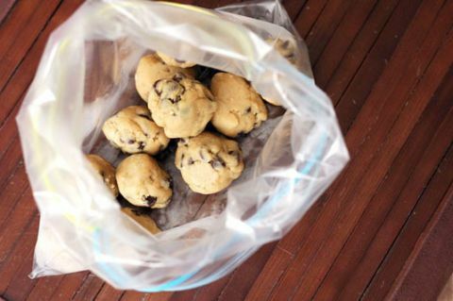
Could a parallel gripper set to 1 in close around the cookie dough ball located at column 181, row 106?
no
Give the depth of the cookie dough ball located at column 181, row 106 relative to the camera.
18 in
